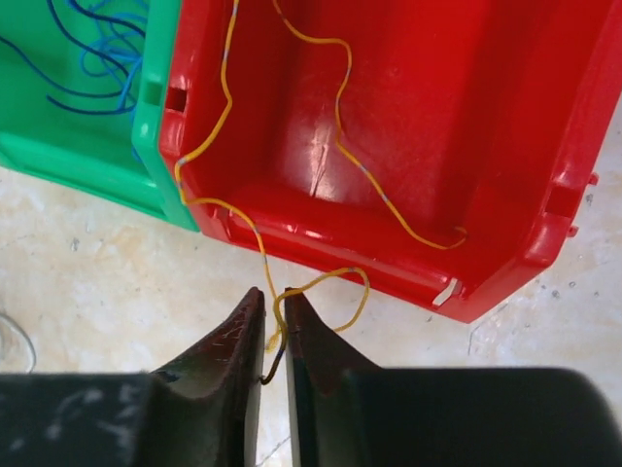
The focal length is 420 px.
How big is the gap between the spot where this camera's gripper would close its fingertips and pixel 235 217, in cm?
3.7

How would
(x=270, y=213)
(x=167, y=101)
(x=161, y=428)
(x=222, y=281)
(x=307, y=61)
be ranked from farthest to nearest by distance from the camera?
(x=222, y=281) > (x=307, y=61) > (x=270, y=213) > (x=167, y=101) > (x=161, y=428)

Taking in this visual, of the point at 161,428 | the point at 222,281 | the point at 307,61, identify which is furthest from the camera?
the point at 222,281

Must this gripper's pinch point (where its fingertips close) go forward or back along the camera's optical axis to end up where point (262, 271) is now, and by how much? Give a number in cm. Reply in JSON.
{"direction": "forward", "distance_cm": 7.1}

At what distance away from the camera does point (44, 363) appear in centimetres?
26.9

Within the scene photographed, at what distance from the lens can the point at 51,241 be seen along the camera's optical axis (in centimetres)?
24.9

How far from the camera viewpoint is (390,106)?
18.9 cm

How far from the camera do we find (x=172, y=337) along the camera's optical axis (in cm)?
24.1

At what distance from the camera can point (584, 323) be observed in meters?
0.189

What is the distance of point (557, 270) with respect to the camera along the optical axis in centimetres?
18.7

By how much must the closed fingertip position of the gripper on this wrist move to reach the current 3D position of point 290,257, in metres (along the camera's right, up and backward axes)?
(0.004, 0.012, -0.025)

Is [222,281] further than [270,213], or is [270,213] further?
[222,281]

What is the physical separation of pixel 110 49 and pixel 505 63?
0.612 feet

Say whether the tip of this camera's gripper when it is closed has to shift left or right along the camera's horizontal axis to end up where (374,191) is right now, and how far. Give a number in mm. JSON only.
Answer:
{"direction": "right", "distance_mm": 42}

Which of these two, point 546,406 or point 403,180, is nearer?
point 546,406

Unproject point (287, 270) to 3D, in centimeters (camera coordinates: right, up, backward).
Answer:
(-1.3, -1.9, -21.7)

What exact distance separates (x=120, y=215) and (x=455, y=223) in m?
0.178

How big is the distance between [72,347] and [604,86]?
295mm

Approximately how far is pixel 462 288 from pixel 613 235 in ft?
0.257

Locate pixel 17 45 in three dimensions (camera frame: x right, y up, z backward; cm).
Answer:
(-13.7, 8.8, -18.7)

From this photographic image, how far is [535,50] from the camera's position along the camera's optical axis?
0.501ft

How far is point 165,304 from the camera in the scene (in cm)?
23.8

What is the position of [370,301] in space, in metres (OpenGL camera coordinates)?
(0.029, -0.033, -0.209)

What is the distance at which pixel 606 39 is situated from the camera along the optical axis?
0.105 meters

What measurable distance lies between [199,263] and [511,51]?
0.175 m

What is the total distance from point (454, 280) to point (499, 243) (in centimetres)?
2.4
